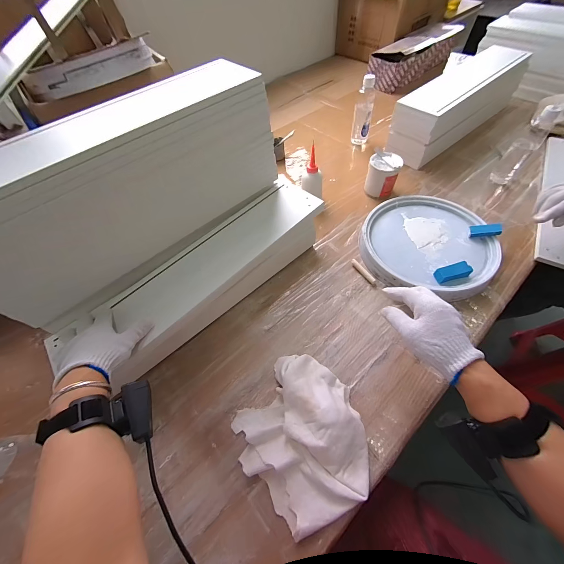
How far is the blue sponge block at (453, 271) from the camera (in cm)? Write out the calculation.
Edges: (434, 278), (472, 268)
True size ~ 8.4 cm
Size in pixels = sqrt((472 - 434)**2 + (278 - 268)**2) = 39 px
Focal length ~ 250 px
Distance = focal length * true size / size in pixels = 250 * 8.4 / 39 = 53.8 cm
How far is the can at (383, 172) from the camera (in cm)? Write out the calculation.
Edges: (389, 152), (374, 198)
True size ~ 13.5 cm
Size in pixels = sqrt((389 - 374)**2 + (198 - 152)**2) = 48 px
Distance = focal length * true size / size in pixels = 250 * 13.5 / 48 = 70.3 cm
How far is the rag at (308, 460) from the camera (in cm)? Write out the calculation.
Edges: (274, 364), (366, 499)
True size ~ 26.0 cm
Size in pixels = sqrt((366 - 274)**2 + (499 - 364)**2) = 163 px
Distance = focal length * true size / size in pixels = 250 * 26.0 / 163 = 39.9 cm
